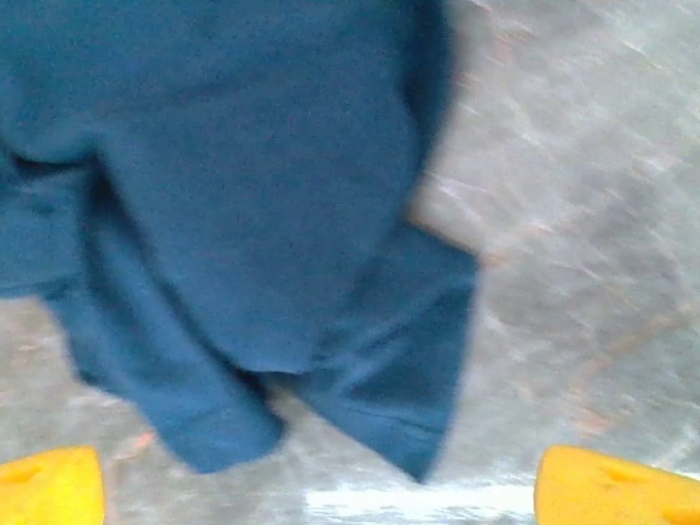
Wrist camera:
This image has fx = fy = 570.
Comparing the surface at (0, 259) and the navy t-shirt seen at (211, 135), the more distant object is the surface at (0, 259).
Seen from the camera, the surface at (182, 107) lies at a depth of 23 cm.
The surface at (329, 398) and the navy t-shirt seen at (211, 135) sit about 12 cm from each other.
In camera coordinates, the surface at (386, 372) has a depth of 23 cm.
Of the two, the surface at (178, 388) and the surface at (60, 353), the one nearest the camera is the surface at (178, 388).
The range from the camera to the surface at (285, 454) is 27 cm.
